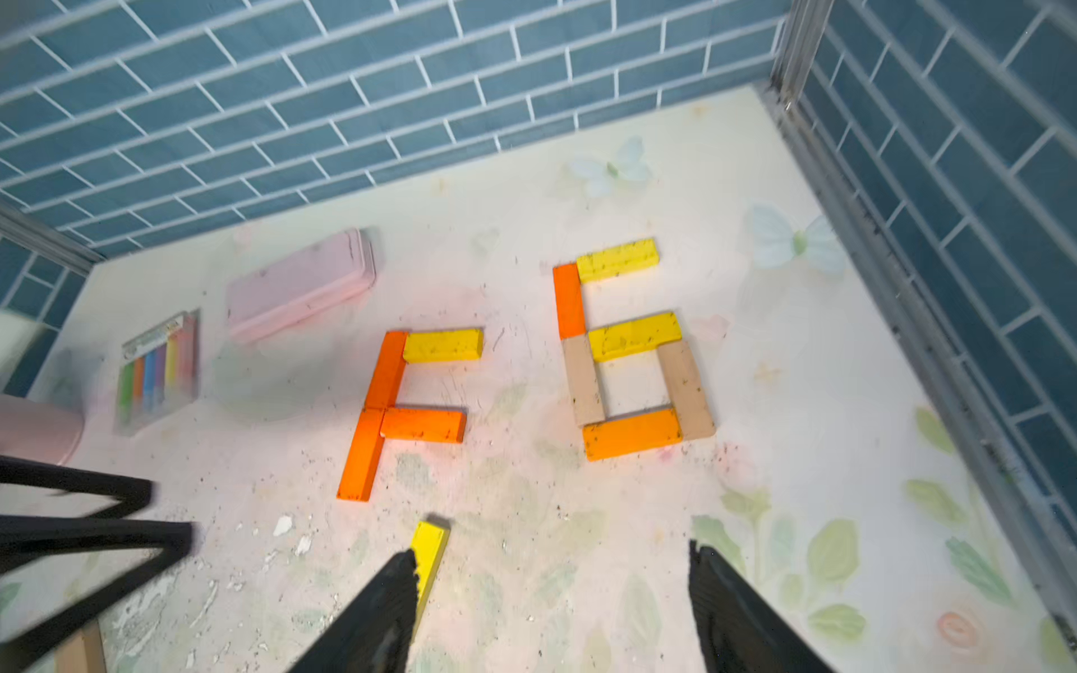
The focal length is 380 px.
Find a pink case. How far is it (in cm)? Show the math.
Location: (300, 286)
Edges: (227, 319), (372, 253)
Apparent span = sqrt((372 - 227)**2 + (319 - 253)**2) = 159 px
Physical span ~ 20.1 cm
Distance = focal length * physical span / apparent span = 380 * 20.1 / 159 = 48.0 cm
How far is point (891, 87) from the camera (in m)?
0.39
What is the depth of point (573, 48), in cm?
49.4
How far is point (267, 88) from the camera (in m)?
0.49
